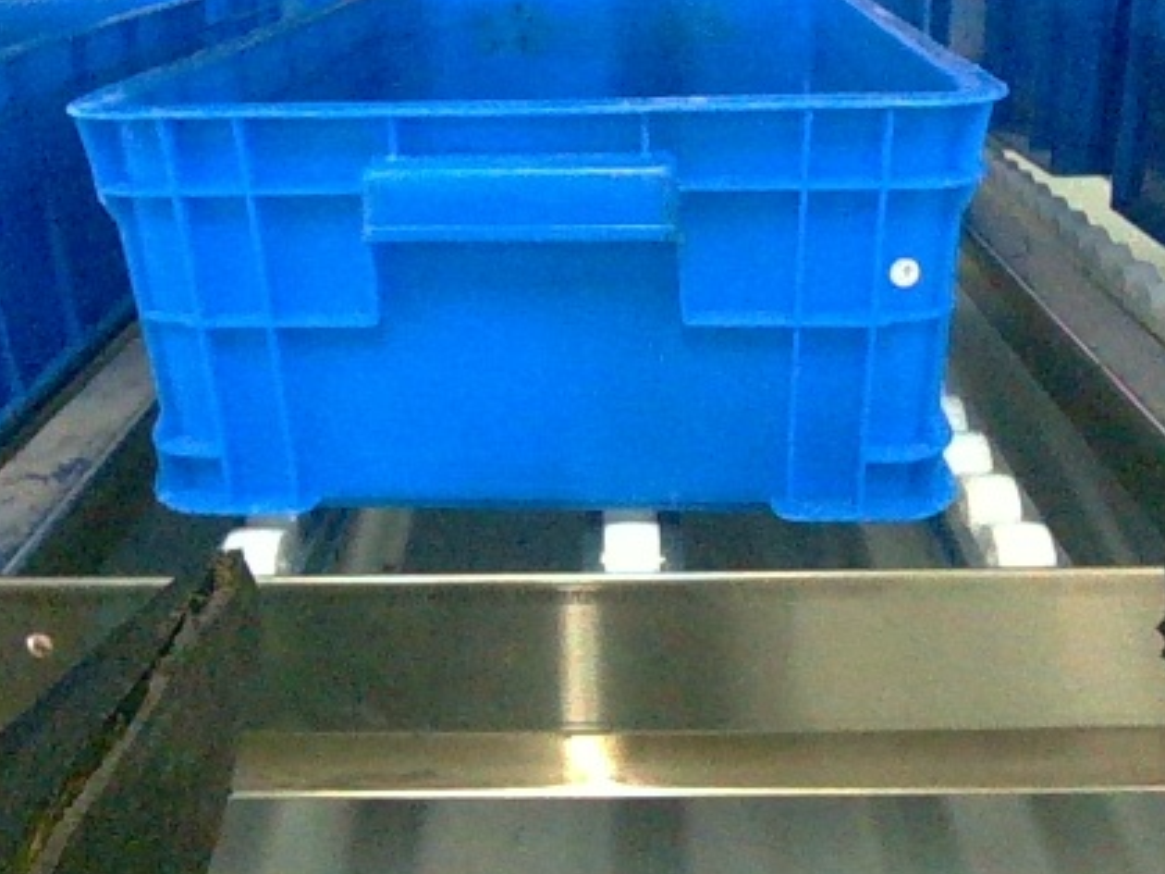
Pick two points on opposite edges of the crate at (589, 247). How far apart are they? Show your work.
Physical size ≈ 28.9 cm
Opposite edges: (127, 241), (953, 253)
Size in the image = √((953 - 127)² + (253 - 241)²) = 826 px
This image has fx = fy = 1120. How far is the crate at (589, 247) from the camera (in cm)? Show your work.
Depth = focal length × physical size / size in the image = 1120 × 28.9 / 826 = 39.2 cm
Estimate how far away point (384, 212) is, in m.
0.365
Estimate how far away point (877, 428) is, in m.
0.406
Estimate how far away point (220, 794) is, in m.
0.089
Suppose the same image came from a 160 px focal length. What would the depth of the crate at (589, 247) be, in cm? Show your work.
Depth = focal length × physical size / size in the image = 160 × 28.9 / 826 = 5.6 cm
